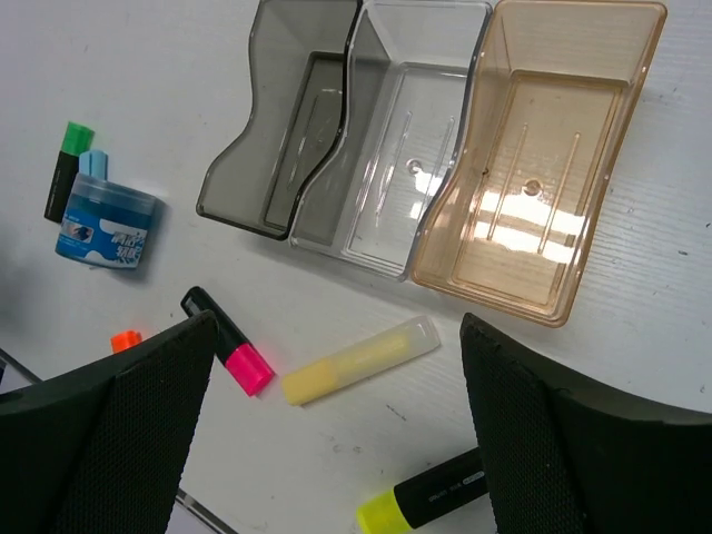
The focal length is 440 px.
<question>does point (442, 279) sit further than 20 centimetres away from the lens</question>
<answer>Yes</answer>
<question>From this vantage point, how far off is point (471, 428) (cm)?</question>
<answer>27.5 centimetres</answer>
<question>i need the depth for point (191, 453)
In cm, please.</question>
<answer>36.1 centimetres</answer>
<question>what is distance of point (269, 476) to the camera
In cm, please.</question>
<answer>32.9 centimetres</answer>
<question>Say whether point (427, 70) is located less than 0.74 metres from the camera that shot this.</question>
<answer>Yes</answer>
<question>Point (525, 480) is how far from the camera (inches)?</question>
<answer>3.7 inches</answer>
